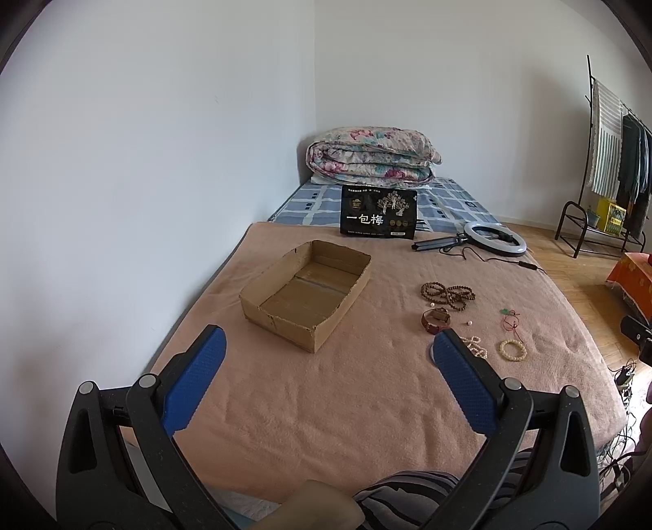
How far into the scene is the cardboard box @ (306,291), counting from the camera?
Roughly 53.8 cm from the viewpoint.
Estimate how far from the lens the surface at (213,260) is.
61.1 cm.
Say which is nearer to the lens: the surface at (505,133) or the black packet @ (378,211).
The black packet @ (378,211), I think.
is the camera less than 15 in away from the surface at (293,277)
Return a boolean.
False
